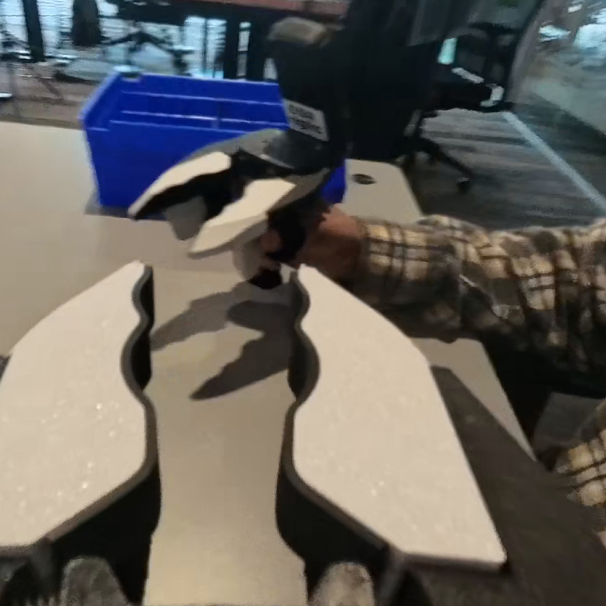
**Question:** Could you estimate how far the surface at (262, 393) is from the camera, in m?
**Answer:** 0.367

**Question:** Quick check: how far is the surface at (174, 31) from the surface at (264, 388), in m?
**Answer:** 4.894

**Question:** the surface at (24, 535) further from lens than the surface at (505, 319)
**Answer:** No

**Question:** Which is nearest the camera out of the surface at (283, 461) and the surface at (264, 388)?
**Answer:** surface at (283, 461)

**Question:** depth from camera for the surface at (15, 534)
Give it in m.
**Answer:** 0.058

**Question:** Let me know the depth of the surface at (174, 31). Give it in m.
**Answer:** 4.392

**Question:** How far is the surface at (262, 393) from the surface at (283, 461), in m?
**Answer:** 0.297

